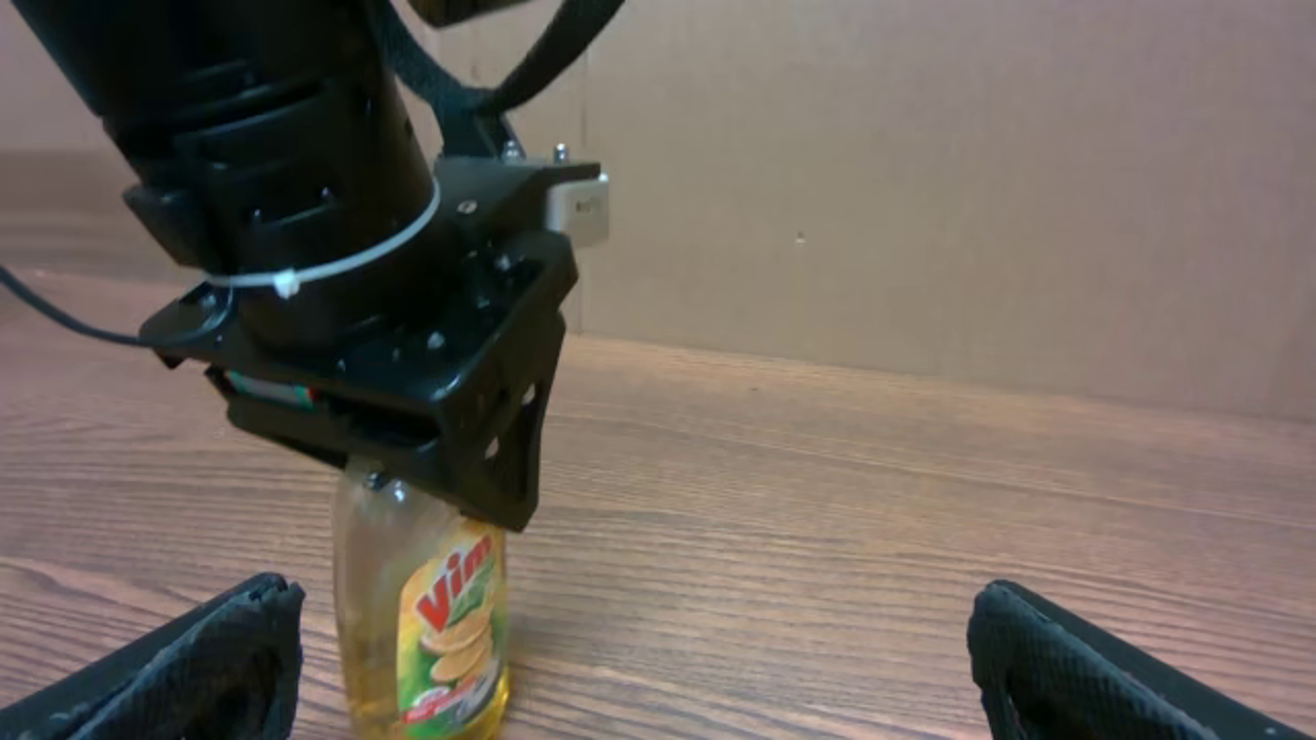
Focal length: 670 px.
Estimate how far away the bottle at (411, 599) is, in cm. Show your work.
Actual size: about 5.4 cm
Endpoints: (335, 601), (506, 597)
Size in the image = sqrt((506 - 335)^2 + (601 - 597)^2) = 171 px
Distance from the camera = focal length * actual size / size in the image = 670 * 5.4 / 171 = 21.2 cm
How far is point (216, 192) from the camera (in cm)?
12.8
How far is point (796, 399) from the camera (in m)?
0.56
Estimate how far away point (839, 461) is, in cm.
47.6
